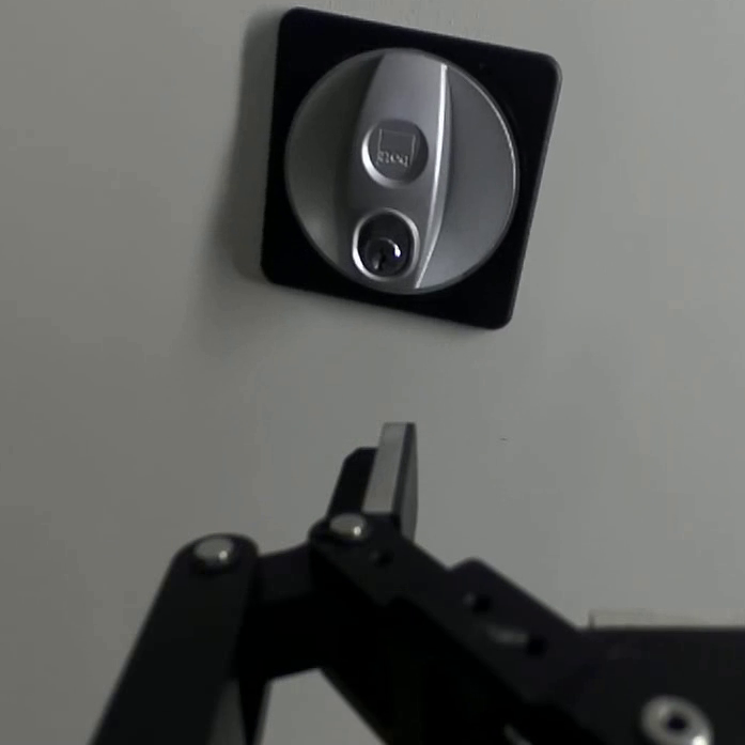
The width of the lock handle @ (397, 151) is 3.2 cm.
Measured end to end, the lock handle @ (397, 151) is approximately 7.4 cm.
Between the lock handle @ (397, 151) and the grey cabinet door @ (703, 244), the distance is 10.5 cm.
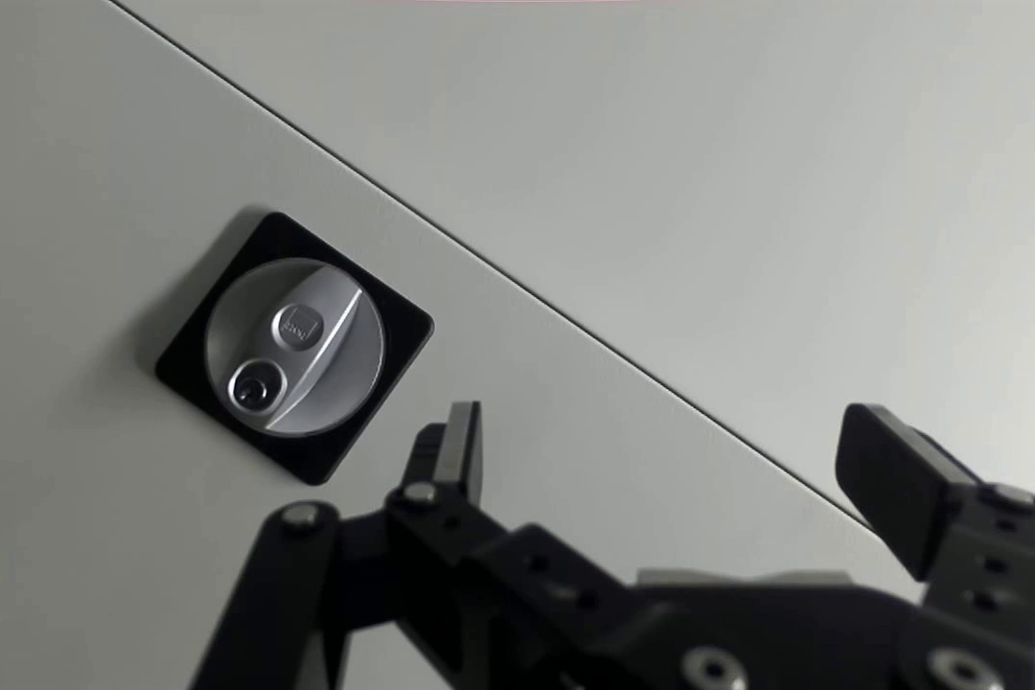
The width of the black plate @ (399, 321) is 9.0 cm.
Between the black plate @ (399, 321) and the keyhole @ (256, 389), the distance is 6.5 cm.
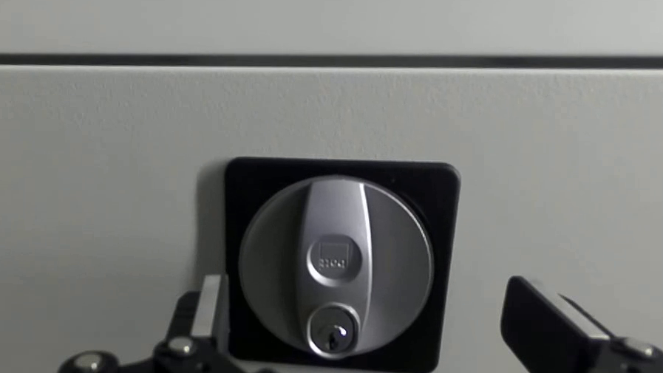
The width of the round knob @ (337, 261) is 7.8 cm.
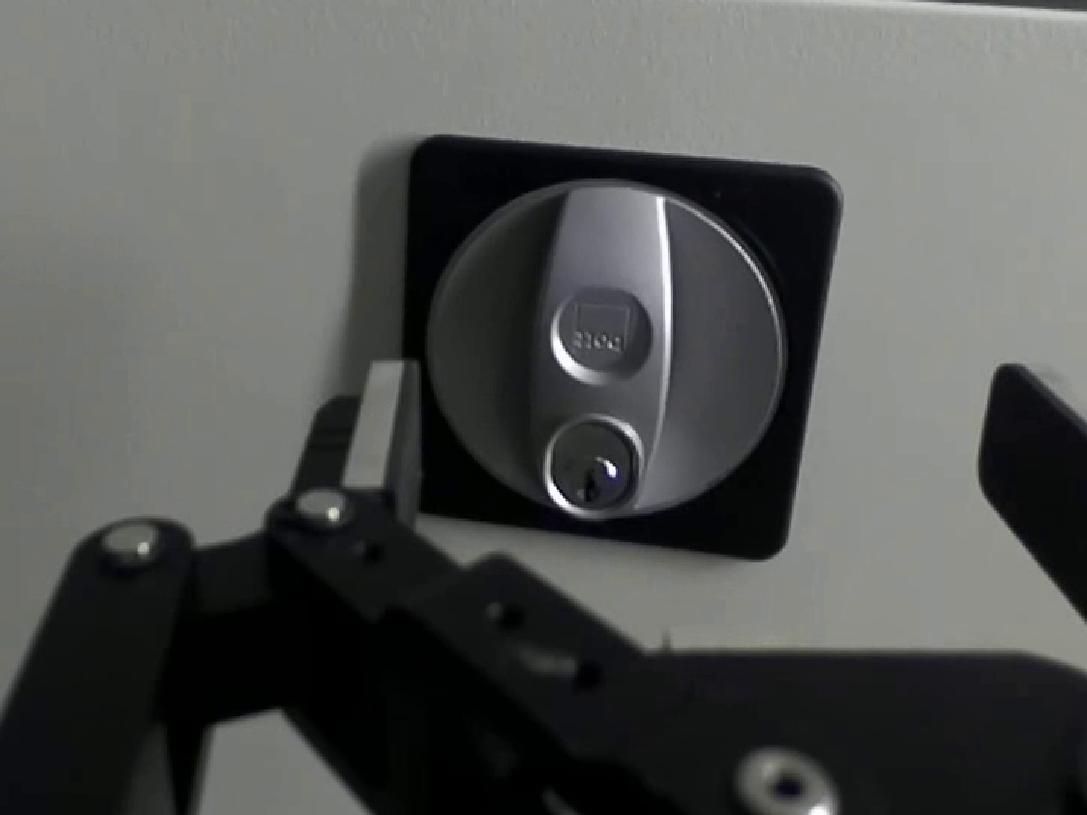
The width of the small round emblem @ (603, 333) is 1.9 cm.
